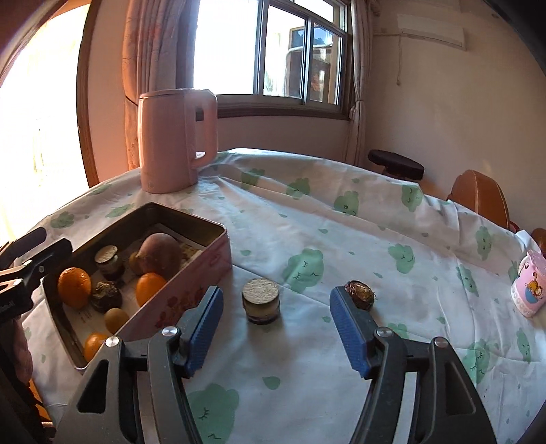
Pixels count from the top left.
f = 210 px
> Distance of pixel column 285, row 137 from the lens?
151.6 cm.
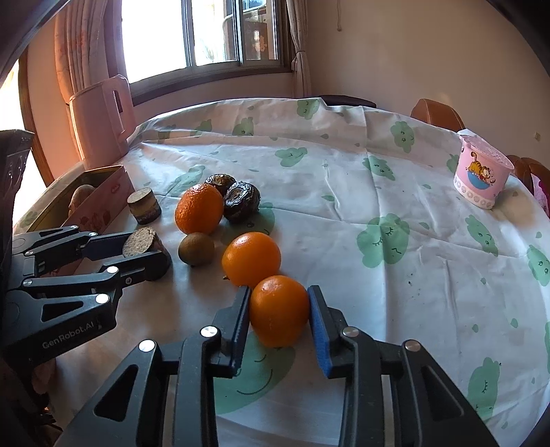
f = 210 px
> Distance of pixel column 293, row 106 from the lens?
33.5 cm.
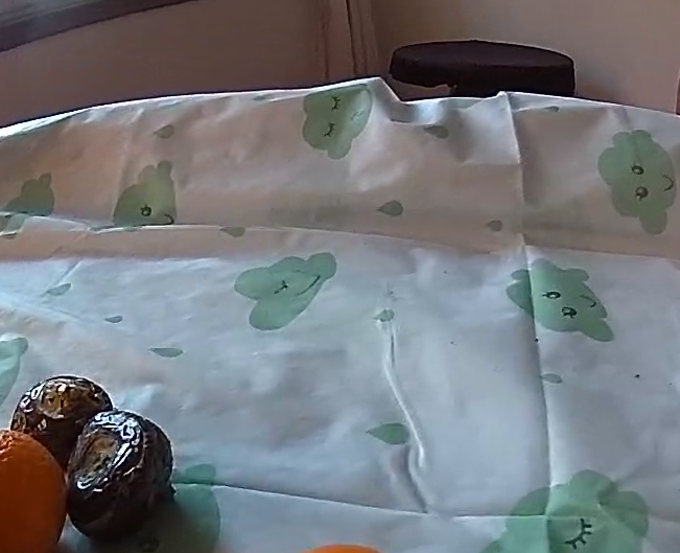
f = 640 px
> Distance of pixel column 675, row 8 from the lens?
192.8 cm.
